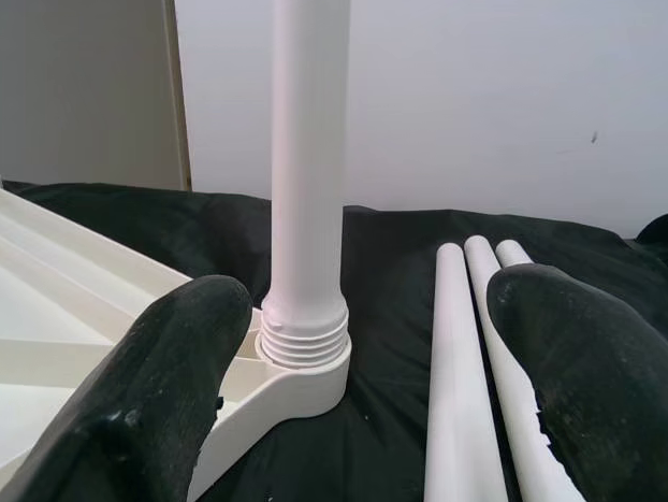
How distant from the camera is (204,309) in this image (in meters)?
0.081

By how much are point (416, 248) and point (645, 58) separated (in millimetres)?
289

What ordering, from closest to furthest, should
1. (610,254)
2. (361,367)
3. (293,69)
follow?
(293,69)
(361,367)
(610,254)

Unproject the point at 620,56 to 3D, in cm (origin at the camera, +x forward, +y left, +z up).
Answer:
(42.5, -28.2, 19.2)

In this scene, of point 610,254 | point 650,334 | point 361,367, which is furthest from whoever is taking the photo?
point 610,254

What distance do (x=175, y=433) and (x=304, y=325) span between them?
176 millimetres

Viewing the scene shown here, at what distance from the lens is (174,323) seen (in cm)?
7.2

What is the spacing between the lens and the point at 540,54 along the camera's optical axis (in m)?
0.437

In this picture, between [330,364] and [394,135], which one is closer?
[330,364]

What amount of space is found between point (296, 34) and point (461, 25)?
0.329 meters

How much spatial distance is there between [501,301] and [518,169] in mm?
422

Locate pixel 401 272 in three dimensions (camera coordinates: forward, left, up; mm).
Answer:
(437, -67, -22)

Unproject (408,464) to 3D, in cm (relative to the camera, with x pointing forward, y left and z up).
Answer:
(23.3, -4.0, -11.5)

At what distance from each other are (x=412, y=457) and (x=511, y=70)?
0.391m

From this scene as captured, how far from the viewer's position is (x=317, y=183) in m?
0.208

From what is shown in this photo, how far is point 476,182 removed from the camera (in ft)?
1.577

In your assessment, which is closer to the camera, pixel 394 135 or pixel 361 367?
pixel 361 367

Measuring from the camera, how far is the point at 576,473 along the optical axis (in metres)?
0.069

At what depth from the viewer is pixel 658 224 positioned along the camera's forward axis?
46.2cm

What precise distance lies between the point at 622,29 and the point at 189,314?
51.1cm

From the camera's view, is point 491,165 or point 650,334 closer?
point 650,334

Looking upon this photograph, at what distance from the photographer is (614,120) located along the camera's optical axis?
0.442 meters

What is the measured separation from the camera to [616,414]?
6.2 cm
